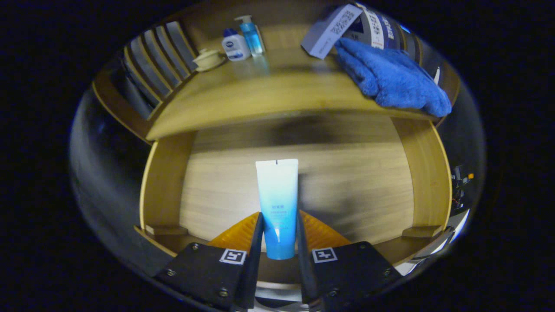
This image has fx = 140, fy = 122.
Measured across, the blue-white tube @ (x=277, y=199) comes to 3.5 cm.
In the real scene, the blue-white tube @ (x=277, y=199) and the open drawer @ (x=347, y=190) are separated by 16.0 cm, point to point.
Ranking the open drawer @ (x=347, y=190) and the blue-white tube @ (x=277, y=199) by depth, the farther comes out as the open drawer.
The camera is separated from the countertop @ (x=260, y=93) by 17.8 cm.
